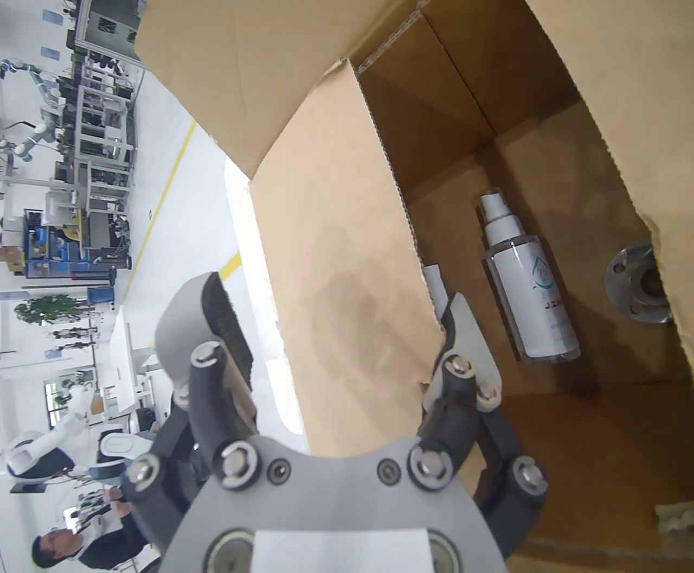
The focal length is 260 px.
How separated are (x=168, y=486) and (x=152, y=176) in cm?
409.9

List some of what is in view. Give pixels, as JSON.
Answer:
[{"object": "white spray bottle", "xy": [528, 293]}, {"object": "round metal flange", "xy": [637, 282]}]

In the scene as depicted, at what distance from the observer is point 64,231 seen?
3.699 meters

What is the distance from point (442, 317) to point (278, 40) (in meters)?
0.167

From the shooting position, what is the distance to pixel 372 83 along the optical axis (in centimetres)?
15.0

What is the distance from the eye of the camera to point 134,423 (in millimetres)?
3273

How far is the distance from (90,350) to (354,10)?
6.632 meters

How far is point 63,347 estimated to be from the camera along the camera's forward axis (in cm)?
429.1

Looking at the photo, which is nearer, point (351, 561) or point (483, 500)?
point (351, 561)

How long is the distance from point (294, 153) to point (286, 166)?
0.011 m

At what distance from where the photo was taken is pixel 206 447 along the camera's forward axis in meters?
0.061

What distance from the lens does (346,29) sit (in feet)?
0.402

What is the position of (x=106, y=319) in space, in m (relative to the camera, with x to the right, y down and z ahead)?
(-4.342, 0.572, 4.665)

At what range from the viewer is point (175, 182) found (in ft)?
8.474

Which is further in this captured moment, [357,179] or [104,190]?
[104,190]

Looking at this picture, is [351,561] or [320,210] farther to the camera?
[320,210]

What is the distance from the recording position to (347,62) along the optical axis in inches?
5.24

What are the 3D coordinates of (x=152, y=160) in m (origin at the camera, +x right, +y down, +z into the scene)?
(-2.330, -1.619, 3.141)
